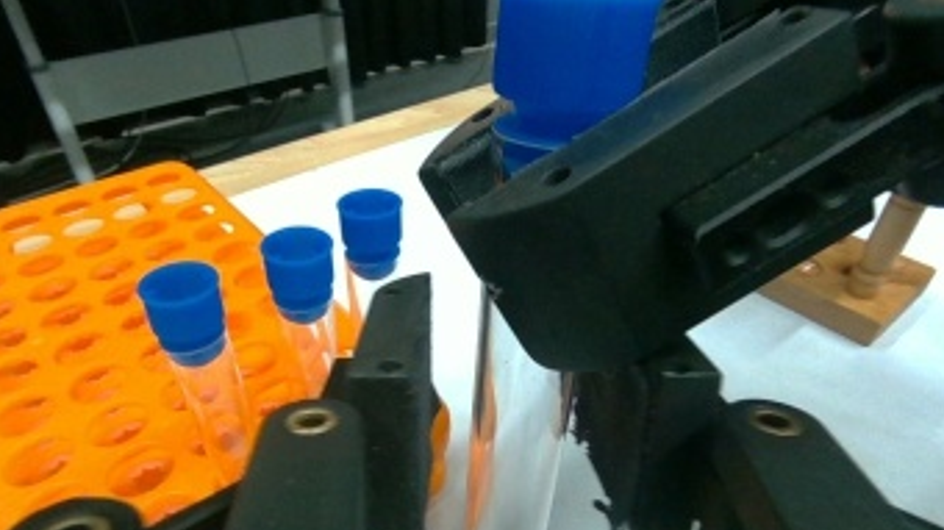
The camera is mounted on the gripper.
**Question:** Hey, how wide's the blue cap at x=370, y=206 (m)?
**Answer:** 0.014 metres.

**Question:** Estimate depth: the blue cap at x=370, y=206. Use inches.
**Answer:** 6.0 inches.

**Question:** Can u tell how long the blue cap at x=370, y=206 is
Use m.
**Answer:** 0.023 metres.

